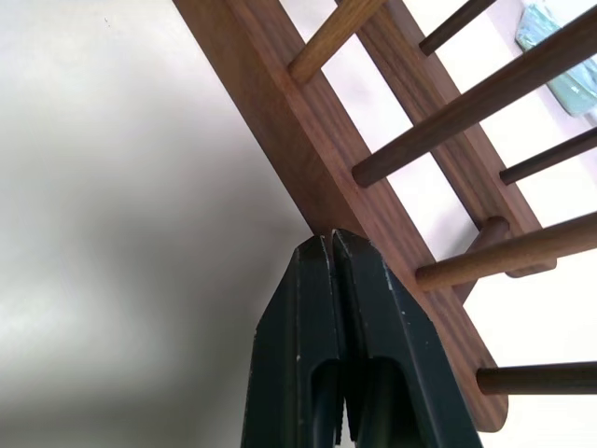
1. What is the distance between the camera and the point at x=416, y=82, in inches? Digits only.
6.8
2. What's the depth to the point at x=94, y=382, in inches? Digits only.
2.9
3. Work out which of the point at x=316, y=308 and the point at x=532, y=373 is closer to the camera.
point at x=316, y=308
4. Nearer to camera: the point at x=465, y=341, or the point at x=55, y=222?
point at x=55, y=222
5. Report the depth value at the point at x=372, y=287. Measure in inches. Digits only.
2.7
